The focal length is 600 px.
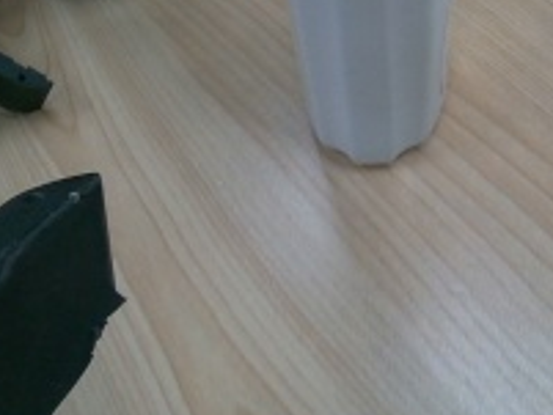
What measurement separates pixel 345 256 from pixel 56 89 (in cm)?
15.6

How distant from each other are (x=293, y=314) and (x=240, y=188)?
5.4 cm

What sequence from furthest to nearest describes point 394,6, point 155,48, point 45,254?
point 155,48 > point 394,6 > point 45,254

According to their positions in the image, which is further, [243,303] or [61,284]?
[243,303]

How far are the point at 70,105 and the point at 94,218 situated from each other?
0.648 ft

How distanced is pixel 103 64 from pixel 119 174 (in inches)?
2.63

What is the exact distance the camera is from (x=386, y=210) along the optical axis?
0.677 feet

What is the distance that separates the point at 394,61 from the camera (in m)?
0.177

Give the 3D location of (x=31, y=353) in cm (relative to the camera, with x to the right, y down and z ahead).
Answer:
(-2.7, 1.6, 7.2)

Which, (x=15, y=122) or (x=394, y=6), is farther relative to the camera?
(x=15, y=122)

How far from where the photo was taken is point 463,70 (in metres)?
0.234

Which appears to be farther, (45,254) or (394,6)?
(394,6)

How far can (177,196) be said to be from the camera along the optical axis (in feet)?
0.745

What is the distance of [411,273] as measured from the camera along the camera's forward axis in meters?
0.192

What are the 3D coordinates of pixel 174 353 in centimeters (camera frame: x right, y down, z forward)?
(-3.1, 4.5, 19.4)

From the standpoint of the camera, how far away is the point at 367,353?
0.594 ft

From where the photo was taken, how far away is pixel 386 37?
169 millimetres

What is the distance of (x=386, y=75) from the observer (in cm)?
18.1

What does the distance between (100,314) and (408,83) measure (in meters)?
0.132

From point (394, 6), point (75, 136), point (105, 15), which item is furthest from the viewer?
point (105, 15)

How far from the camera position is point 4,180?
248 millimetres

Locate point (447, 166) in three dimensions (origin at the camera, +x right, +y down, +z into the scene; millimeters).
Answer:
(62, -15, 211)

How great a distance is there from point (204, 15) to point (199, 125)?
69 millimetres
